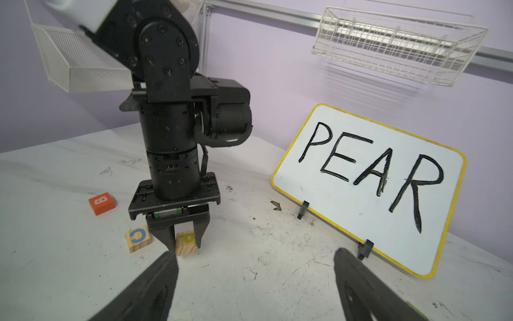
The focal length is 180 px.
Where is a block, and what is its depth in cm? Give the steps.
Position in the image: (138, 237)
Endpoints: (134, 229), (141, 248)
Apparent span = sqrt((141 - 134)**2 + (248 - 229)**2) = 20 px
Real span ~ 3.1 cm
Distance = focal length * real span / apparent span = 180 * 3.1 / 20 = 27.9 cm
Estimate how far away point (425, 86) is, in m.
0.457
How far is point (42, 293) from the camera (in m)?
0.220
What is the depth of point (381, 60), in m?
0.476
